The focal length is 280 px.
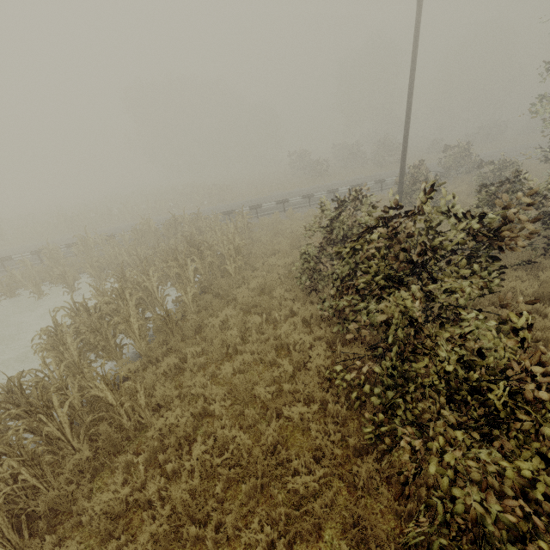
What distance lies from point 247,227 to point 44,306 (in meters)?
10.9

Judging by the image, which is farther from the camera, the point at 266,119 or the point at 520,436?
the point at 266,119

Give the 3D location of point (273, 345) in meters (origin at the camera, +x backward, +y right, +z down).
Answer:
(-7.28, -0.03, 1.88)

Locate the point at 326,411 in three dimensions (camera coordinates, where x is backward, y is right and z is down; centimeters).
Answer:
(-548, 102, 272)

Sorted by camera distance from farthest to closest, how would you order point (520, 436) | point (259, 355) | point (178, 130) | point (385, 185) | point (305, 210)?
point (178, 130)
point (385, 185)
point (305, 210)
point (259, 355)
point (520, 436)

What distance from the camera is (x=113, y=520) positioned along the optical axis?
433 centimetres

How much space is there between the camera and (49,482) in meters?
4.37

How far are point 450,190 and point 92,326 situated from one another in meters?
21.3

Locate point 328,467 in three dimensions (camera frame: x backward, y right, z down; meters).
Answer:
(-4.56, 0.89, 3.18)

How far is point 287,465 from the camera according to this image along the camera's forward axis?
4.50m

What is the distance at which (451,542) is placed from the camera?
11.6ft

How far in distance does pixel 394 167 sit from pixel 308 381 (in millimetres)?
32913

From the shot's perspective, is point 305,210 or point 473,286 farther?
point 305,210

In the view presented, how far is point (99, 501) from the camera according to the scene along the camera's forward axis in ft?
13.3

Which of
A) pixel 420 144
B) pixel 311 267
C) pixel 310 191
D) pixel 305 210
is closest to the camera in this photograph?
pixel 311 267

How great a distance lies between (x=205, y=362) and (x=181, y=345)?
2.52 ft

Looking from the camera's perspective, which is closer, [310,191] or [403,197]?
[403,197]

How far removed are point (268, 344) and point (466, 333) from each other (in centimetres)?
462

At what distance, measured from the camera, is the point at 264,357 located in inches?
261
